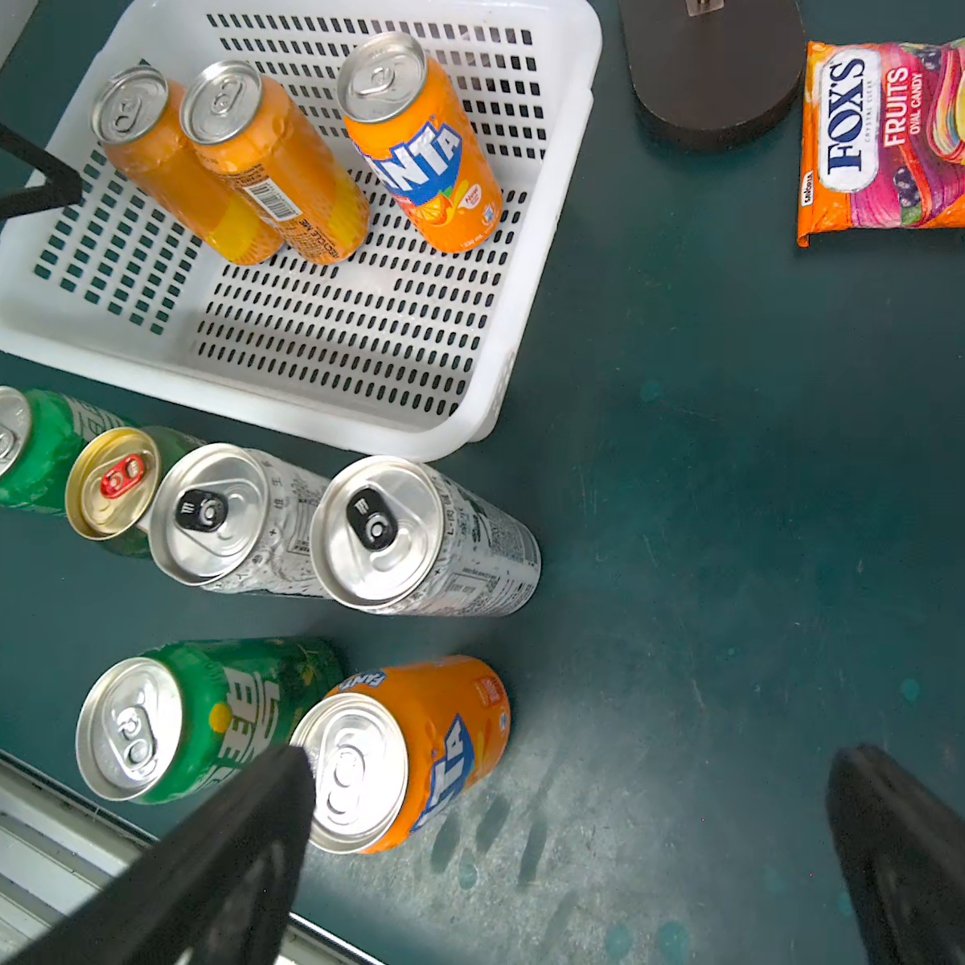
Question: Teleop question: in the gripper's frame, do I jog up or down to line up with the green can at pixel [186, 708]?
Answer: down

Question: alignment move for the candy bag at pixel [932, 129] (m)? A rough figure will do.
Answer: 0.22 m to the right, then 0.12 m up

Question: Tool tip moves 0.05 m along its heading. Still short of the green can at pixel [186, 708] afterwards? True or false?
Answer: true

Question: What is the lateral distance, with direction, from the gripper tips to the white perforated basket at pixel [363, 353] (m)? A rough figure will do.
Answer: 0.15 m to the left

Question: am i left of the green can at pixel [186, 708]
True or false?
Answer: false

